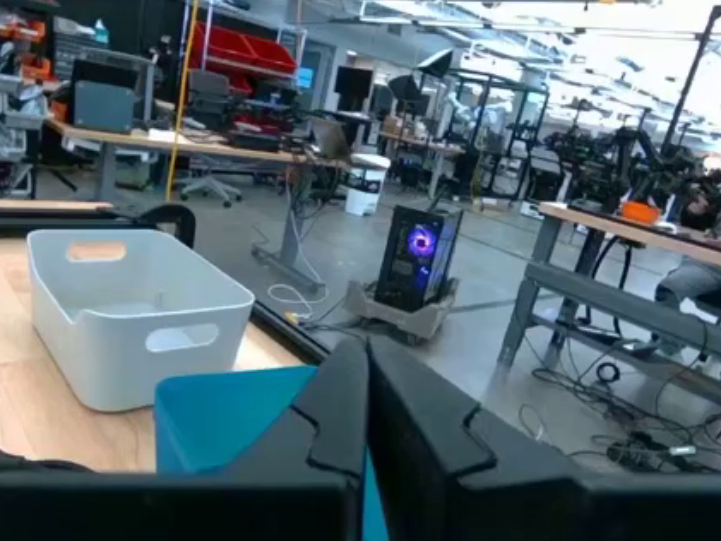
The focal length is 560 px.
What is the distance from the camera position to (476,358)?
2.924 meters

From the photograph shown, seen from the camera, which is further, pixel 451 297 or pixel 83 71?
pixel 451 297

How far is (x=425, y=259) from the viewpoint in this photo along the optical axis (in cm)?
277.7

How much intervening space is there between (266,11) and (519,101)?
2473mm

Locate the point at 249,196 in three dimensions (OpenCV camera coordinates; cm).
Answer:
(-105.8, -70.3, 512.1)

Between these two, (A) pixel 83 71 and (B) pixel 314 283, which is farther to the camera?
(B) pixel 314 283

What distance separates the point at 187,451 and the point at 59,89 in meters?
2.312

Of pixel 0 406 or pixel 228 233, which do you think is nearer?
pixel 0 406

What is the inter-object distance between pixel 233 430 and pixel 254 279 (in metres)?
2.846

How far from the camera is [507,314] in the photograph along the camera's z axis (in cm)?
369.5

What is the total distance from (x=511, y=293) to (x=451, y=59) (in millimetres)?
2368

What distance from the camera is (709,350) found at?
7.710ft

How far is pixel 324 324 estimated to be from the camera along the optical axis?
112.18 inches

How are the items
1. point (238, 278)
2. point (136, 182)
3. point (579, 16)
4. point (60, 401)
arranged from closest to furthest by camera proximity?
point (60, 401), point (238, 278), point (136, 182), point (579, 16)

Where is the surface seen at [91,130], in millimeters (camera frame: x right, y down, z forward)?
(-1072, -556, 2090)

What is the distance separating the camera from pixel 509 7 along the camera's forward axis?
16.158 ft

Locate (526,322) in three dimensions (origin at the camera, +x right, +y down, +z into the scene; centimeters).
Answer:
(84.3, 26.7, 290.9)

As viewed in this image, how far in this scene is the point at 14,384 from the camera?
0.390m

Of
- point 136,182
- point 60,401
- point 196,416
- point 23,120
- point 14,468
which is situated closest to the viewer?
point 14,468

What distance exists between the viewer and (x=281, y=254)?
11.140ft

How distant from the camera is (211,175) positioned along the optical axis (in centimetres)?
494.9

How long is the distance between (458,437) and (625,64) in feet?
17.823

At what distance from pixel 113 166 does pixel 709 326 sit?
268.3 cm
